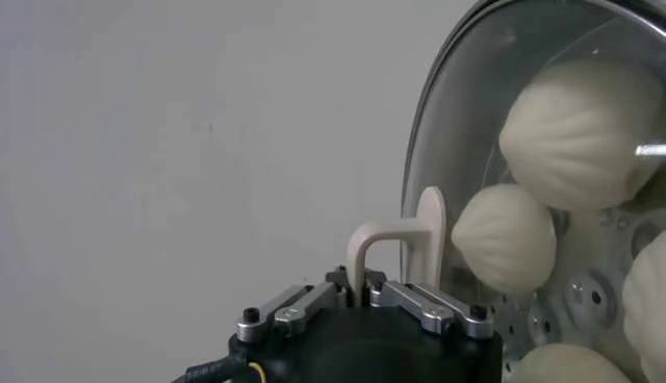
Is the spot at (391, 155) at less than 0.3 m from the camera? Write 1 for yes and 0 for no. Answer: 0
Looking at this photo, what's the depth of the spot at (306, 255) (m)? A rough figure will do. Answer in a sentence. Answer: The camera's distance to the spot at (306, 255) comes out to 0.52 m.
Which one's nearer, the spot at (571, 152) or the spot at (105, 49)? Use a full sentence. Answer: Of the spot at (105, 49) and the spot at (571, 152), the one nearer the lens is the spot at (571, 152).
